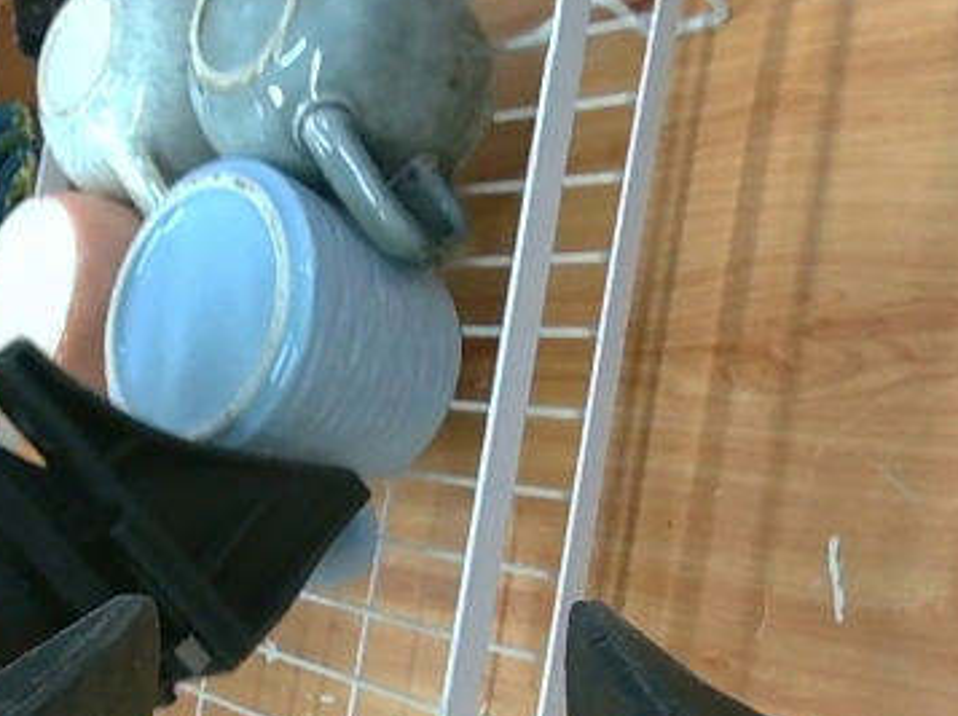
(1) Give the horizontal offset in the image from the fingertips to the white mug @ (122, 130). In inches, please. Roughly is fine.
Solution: 4 left
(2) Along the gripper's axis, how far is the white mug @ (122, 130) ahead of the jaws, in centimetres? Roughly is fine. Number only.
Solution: 27
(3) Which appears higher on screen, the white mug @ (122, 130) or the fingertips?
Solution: the white mug @ (122, 130)
